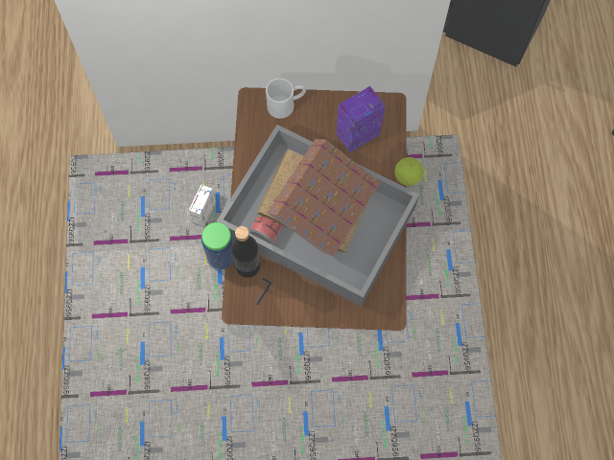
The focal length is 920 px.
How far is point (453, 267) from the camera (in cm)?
226.2
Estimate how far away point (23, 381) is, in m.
2.841
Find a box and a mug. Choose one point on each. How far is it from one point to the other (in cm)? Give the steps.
Box: at (324, 196), depth ≈ 214.4 cm
Mug: at (281, 97), depth ≈ 242.7 cm
Gap in the image plane ≈ 29.4 cm
Depth gap = 242.7 − 214.4 = 28.3 cm
Straight-line distance = √(gap in the image plane² + depth gap²) = √(29.4² + 28.3²) = 40.8 cm
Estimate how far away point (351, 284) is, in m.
2.243
